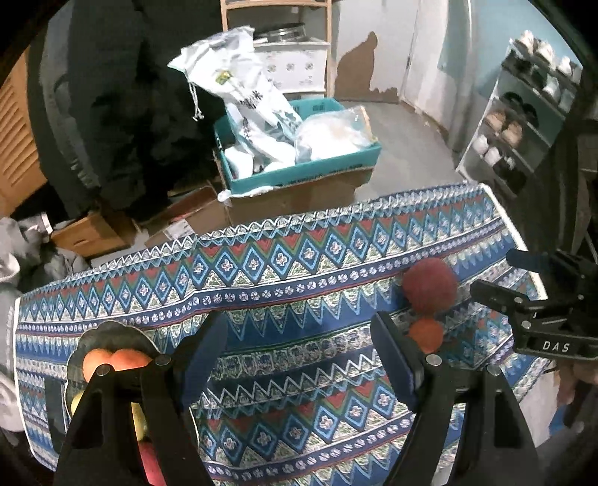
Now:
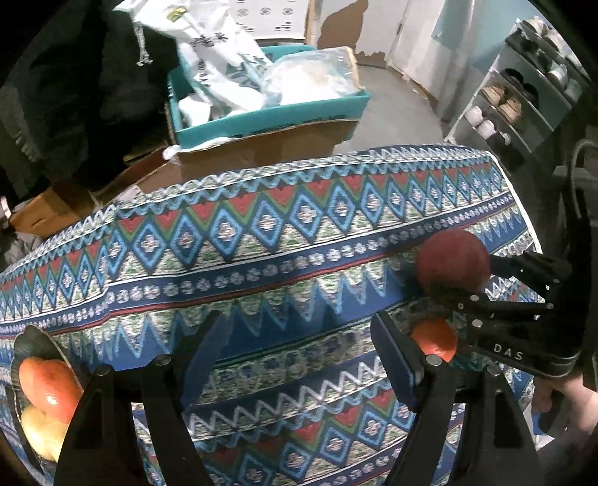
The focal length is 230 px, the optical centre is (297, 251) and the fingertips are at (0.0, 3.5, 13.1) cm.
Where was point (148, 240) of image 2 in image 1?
[226, 263]
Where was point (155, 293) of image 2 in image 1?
[232, 298]
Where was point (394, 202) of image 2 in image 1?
[397, 236]
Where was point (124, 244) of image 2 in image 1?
[206, 265]
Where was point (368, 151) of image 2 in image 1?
[378, 199]
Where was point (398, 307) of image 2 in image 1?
[401, 312]
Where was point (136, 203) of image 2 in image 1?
[212, 236]
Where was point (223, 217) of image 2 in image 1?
[278, 249]
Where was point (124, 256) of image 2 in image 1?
[207, 273]
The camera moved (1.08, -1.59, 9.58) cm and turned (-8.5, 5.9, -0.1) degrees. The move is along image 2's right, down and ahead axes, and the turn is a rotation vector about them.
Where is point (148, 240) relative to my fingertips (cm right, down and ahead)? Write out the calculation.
Match in image 1: (226, 263)
Lens distortion: too large to triangulate
Estimated depth ≈ 16.6 cm
Right of the camera ≈ -12.7 cm
Down from the camera ≈ -1.0 cm
From the fingertips = (right, down, depth) − fingertips = (-12.7, -1.0, 16.6) − (0.0, 3.5, 13.1) = (-12.7, -4.5, 3.5) cm
Would closing now pinch that exact spot? no
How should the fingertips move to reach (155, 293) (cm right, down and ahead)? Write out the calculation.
Match in image 1: (232, 298)
Lens distortion: too large to triangulate
Estimated depth ≈ 15.3 cm
Right of the camera ≈ -11.1 cm
Down from the camera ≈ 3.2 cm
From the fingertips = (right, down, depth) − fingertips = (-11.1, 3.2, 15.3) − (0.0, 3.5, 13.1) = (-11.1, -0.3, 2.2) cm
Would closing now pinch that exact spot? no
